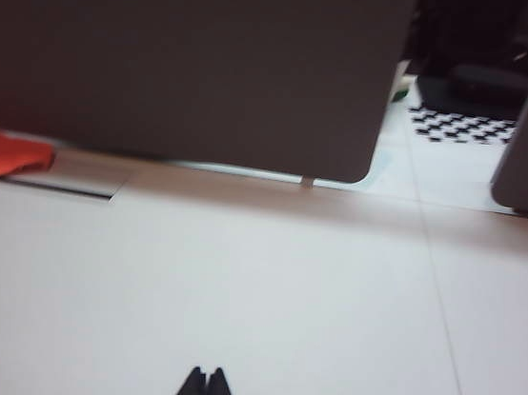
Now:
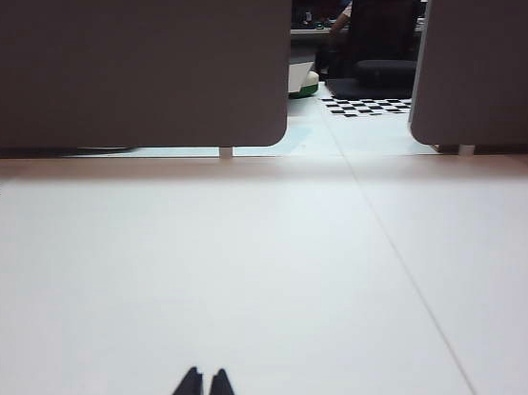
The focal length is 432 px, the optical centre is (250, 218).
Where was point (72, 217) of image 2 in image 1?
[173, 245]
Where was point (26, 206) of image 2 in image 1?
[134, 223]
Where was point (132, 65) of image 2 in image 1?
[237, 100]
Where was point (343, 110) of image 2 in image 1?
[428, 131]
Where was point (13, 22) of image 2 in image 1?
[138, 51]
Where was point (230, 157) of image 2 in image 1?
[310, 186]
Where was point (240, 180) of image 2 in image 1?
[317, 220]
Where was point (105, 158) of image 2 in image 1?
[198, 169]
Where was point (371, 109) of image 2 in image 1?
[456, 133]
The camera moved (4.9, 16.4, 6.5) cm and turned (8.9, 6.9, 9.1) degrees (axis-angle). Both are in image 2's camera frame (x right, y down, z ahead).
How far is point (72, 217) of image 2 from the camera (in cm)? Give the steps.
Same point in image 1: (173, 245)
Lens distortion: small
Corrected for the turn = (173, 245) rotated by (-8.9, -6.9, -9.1) degrees = (126, 332)
Shift in y = 332 - 217 = 115 px
Pixels from centre = 332 - 218 = 114 px
Depth = (focal length * move down - pixels from centre * move ahead) / shift = (432 * 16.4 - 114 * 6.5) / 115 = (7084.8 - 741) / 115 = 6343.8 / 115 = 55.2 cm
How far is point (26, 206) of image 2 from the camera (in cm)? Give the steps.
Same point in image 1: (134, 223)
Lens distortion: small
Corrected for the turn = (134, 223) rotated by (-8.9, -6.9, -9.1) degrees = (81, 316)
Shift in y = 316 - 206 = 110 px
Pixels from centre = 316 - 218 = 98 px
Depth = (focal length * move down - pixels from centre * move ahead) / shift = (432 * 16.4 - 98 * 6.5) / 110 = (7084.8 - 637) / 110 = 6447.8 / 110 = 58.6 cm
